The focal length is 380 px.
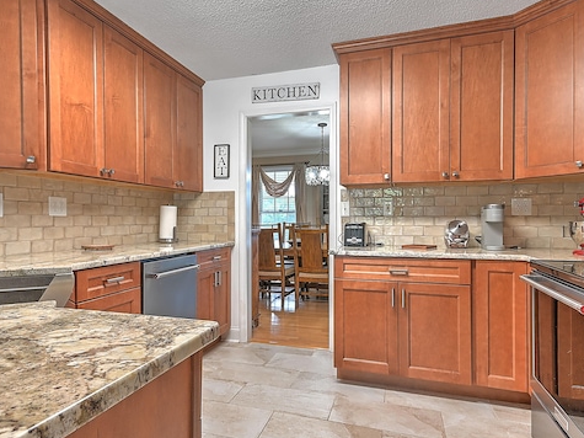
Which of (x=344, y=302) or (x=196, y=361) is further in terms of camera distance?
(x=344, y=302)

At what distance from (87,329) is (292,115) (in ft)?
9.63

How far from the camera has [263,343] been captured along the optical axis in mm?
3331

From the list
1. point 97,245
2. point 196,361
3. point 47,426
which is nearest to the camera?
point 47,426

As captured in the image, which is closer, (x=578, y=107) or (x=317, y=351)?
(x=578, y=107)

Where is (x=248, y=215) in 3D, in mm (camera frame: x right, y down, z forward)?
(-396, -27, 3500)

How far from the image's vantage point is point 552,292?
63.4 inches

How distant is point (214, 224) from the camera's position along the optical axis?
3.50m

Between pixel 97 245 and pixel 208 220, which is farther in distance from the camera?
pixel 208 220

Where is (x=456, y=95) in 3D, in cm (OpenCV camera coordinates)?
(109, -82, 261)

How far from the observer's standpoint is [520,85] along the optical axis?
2477 millimetres

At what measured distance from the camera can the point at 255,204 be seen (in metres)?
7.45

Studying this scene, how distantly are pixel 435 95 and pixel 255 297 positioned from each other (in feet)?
7.76

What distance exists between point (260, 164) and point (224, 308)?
4685 mm

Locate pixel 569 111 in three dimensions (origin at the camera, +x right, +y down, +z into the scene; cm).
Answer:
(161, -62, 229)

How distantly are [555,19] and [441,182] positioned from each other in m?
1.12

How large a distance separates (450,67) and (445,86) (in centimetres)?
13

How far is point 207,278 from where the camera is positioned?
9.89 feet

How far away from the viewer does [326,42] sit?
9.09 ft

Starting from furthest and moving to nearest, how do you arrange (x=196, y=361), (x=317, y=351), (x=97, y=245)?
(x=317, y=351) > (x=97, y=245) > (x=196, y=361)

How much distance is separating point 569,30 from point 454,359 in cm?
203

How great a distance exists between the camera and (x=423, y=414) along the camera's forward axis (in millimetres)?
2153

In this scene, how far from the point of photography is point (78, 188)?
2590 millimetres
